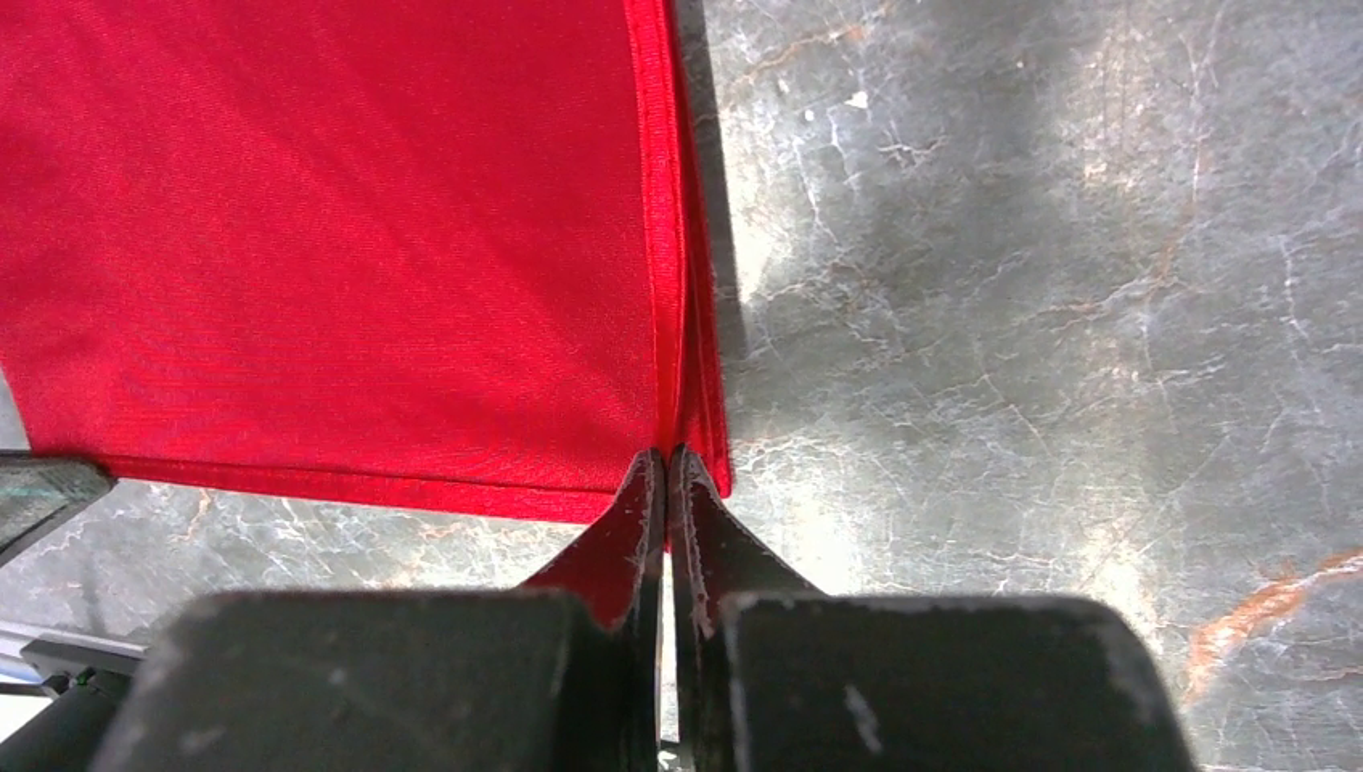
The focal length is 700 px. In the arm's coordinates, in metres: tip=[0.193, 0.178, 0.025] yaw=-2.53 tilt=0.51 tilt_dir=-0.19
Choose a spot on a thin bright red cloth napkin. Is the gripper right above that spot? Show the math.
Thin bright red cloth napkin: at (357, 261)
Spot straight below the gripper: (690, 436)
Error right in the image ≈ -0.090 m
Error up in the image ≈ 0.030 m
Image right, in the arm's axes = (cos(yaw), sin(yaw)) = (cos(-2.53), sin(-2.53)) = (-0.819, -0.574)
Image up, in the arm's axes = (-sin(yaw), cos(yaw)) = (0.574, -0.819)
Move = error right × image right + error up × image up = -0.090 × (-0.819, -0.574) + 0.030 × (0.574, -0.819) = (0.091, 0.027) m
Goal = tip + move = (0.193, 0.178) + (0.091, 0.027) = (0.284, 0.205) m
Distance to move = √(0.091² + 0.027²) = 0.095 m
Lined up (within 0.02 m)? 0.095 ≥ 0.02, so no
